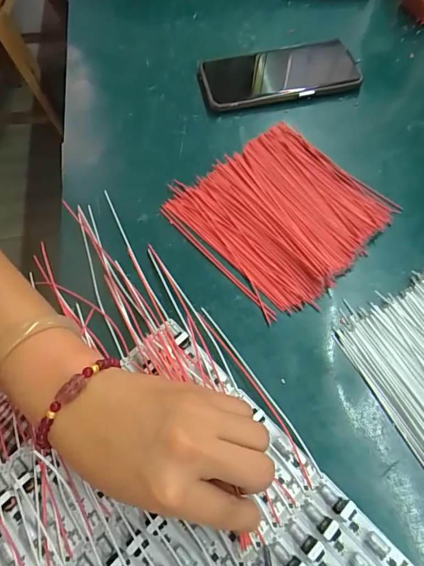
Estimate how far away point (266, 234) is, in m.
0.340
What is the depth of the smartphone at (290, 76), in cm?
43.1
